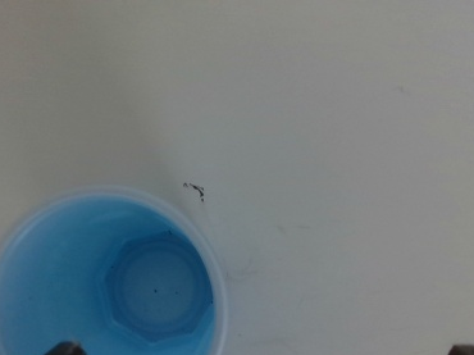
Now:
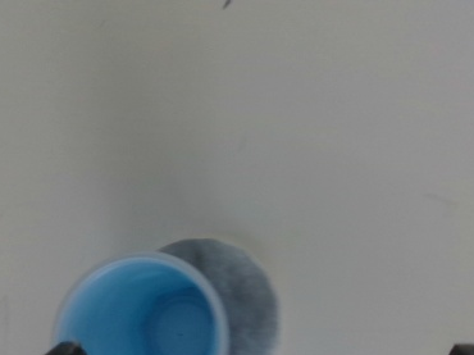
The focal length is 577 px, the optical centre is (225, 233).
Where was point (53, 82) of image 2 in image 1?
out of view
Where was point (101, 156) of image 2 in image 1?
out of view
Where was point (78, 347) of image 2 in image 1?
on the gripper
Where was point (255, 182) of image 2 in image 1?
out of view
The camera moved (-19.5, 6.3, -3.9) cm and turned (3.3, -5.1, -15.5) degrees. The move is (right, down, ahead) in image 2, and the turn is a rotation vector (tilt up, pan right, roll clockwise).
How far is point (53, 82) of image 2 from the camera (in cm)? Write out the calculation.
Match in image 1: out of view, so can't triangulate
Estimated depth ≈ 33.1 cm
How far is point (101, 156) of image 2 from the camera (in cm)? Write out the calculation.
Match in image 1: out of view, so can't triangulate
Estimated depth ≈ 32.2 cm
